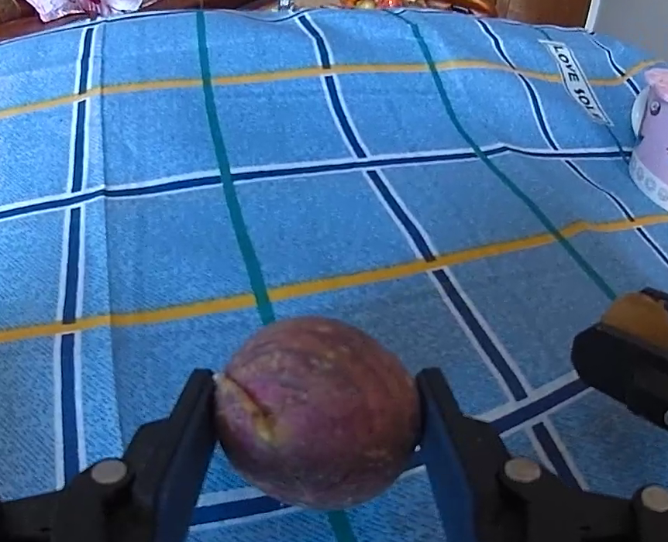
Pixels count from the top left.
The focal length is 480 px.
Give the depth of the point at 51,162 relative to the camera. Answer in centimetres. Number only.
22

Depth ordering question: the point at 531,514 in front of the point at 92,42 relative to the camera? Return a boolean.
True

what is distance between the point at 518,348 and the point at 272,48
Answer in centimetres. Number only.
23

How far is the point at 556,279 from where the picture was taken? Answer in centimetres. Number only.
21

